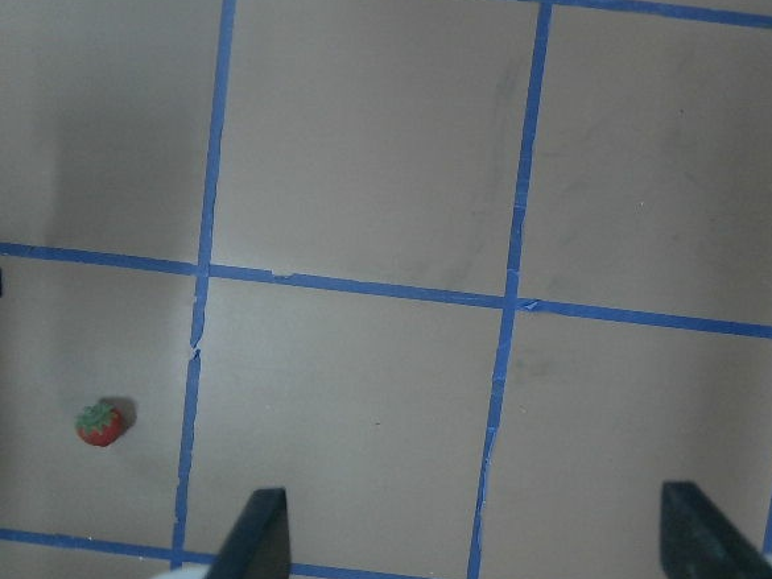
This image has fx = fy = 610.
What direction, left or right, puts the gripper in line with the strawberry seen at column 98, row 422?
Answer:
left
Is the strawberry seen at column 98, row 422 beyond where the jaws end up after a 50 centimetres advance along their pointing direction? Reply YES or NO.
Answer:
NO
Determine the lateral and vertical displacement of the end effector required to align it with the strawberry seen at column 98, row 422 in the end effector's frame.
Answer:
26.4 centimetres to the left / 8.4 centimetres down
